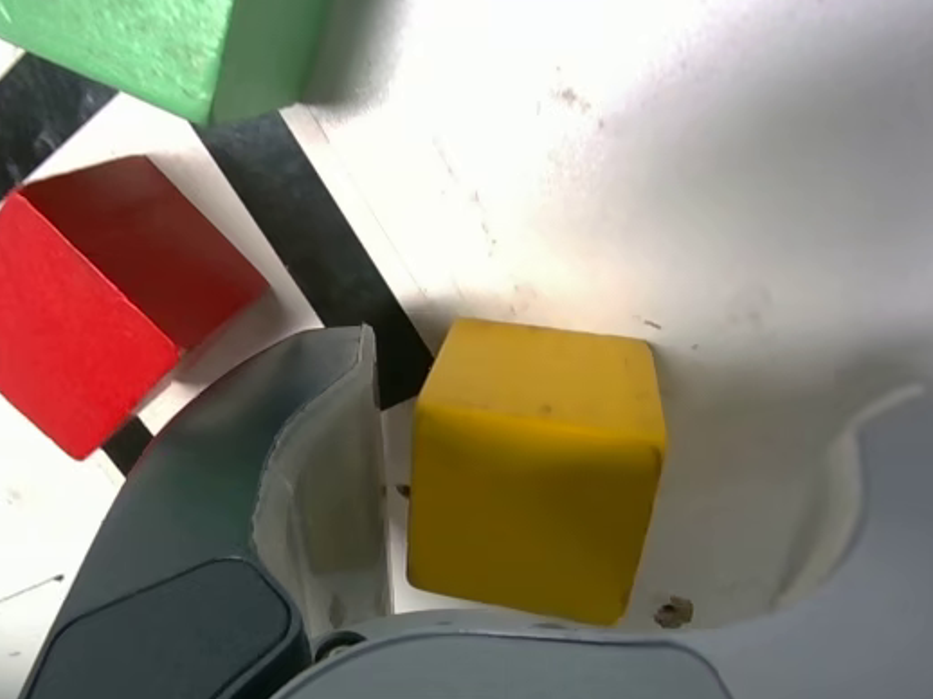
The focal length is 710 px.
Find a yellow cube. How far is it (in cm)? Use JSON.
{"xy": [535, 472], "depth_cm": 11.3}
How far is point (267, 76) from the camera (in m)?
0.12
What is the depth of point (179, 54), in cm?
10.0
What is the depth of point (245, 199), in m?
0.15
